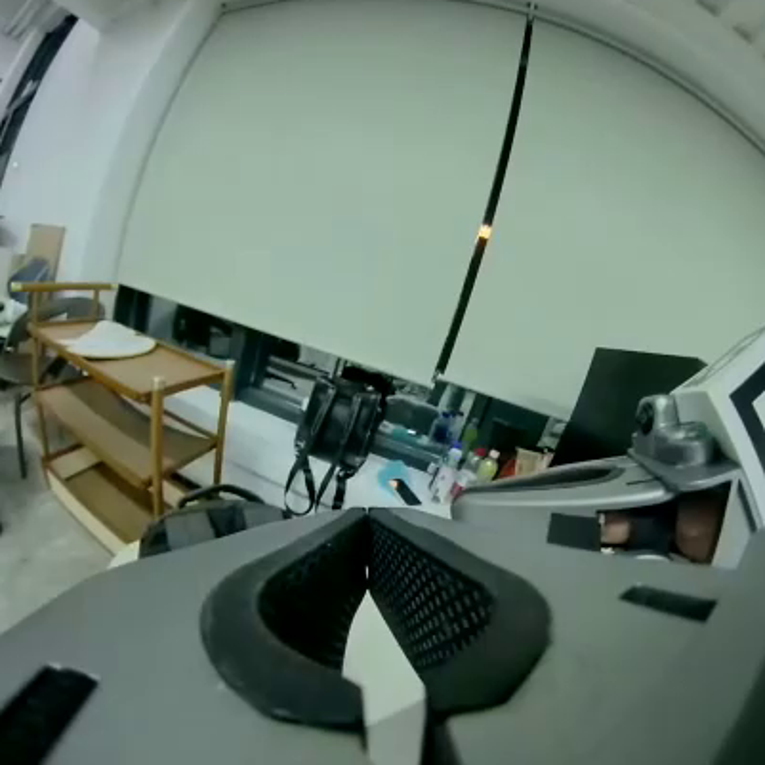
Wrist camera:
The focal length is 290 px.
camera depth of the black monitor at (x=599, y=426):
554 mm
